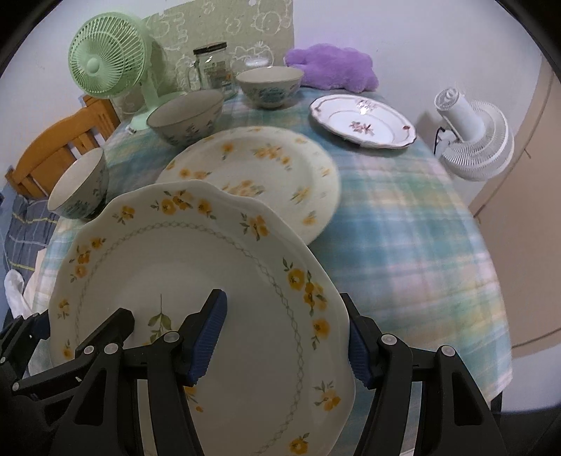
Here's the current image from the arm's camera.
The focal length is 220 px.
1. Distance from camera to the pink-flowered plate at pixel [365, 121]: does it exceed 0.6 m?
No.
2. Depth-wise, which is further back, the plaid tablecloth at pixel [403, 228] or the purple plush at pixel [330, 67]?
purple plush
3. Say whether pixel [436, 140] is located less than 0.2 m from the camera that shot this.
No.
4. i need the depth for pixel [273, 351]
Measure in m. Digits only.
0.106
5. Between pixel [282, 363] and pixel [370, 179], which is nearer the lens?
pixel [282, 363]
6. From where this photo was taken, how far away is pixel [442, 207], in m? Digits only.
0.224
7. Need depth of pixel [341, 310] from the camera. Measure in m. Digits only.
0.091
8. Please report the distance between the lens and pixel [439, 202]. Measure in m. Digits only.
0.228
